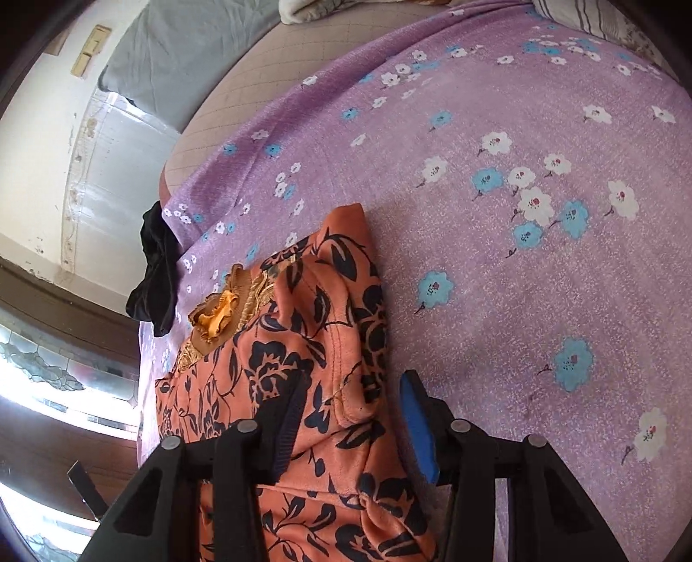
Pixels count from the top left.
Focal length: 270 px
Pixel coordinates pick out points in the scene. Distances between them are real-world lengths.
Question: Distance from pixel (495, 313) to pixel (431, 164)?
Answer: ~12.6 centimeters.

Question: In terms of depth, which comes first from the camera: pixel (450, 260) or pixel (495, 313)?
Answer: Pixel (495, 313).

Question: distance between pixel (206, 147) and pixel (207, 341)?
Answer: ~33.6 centimeters.

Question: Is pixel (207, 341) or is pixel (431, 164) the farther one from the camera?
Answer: Pixel (207, 341).

